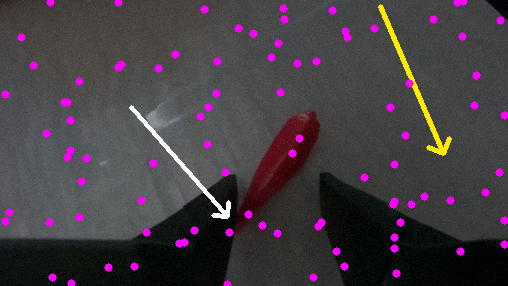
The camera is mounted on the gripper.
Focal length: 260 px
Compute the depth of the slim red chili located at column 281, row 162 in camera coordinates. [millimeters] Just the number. 95
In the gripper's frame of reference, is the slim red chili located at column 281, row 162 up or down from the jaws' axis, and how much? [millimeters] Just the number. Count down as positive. -17
